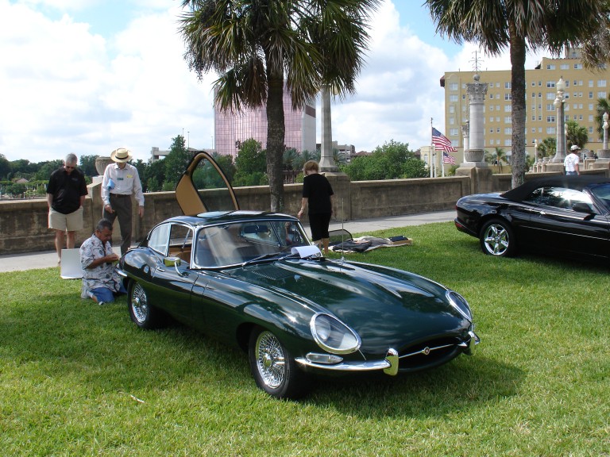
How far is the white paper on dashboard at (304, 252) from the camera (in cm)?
567.6
